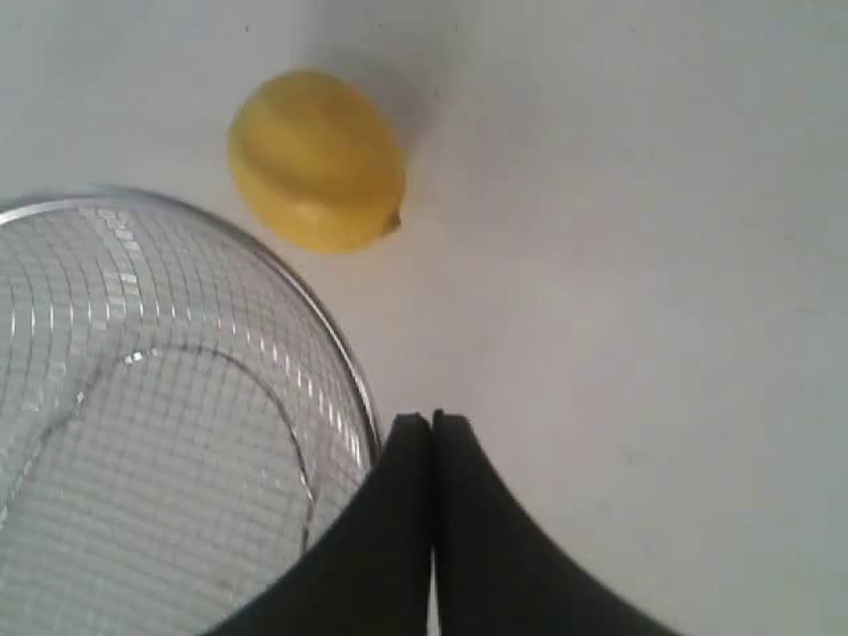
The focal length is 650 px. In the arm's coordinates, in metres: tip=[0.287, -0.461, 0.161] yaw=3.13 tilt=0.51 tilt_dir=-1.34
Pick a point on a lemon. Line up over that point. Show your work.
Lemon: at (316, 159)
Going straight down, the gripper lands at: (472, 418)
Gap right in the image ≈ -0.045 m
Gap up in the image ≈ 0.083 m
Image right, in the arm's axes = (cos(yaw), sin(yaw)) = (cos(3.13), sin(3.13)) = (-1.000, 0.012)
Image up, in the arm's axes = (-sin(yaw), cos(yaw)) = (-0.012, -1.000)
Move = gap right × image right + gap up × image up = -0.045 × (-1.000, 0.012) + 0.083 × (-0.012, -1.000) = (0.044, -0.084) m
Target = tip + move = (0.287, -0.461) + (0.044, -0.084) = (0.331, -0.545) m
Distance to move = √(0.044² + (-0.084)²) = 0.095 m
Lined up before the move (within 0.02 m)? 0.095 ≥ 0.02, so no
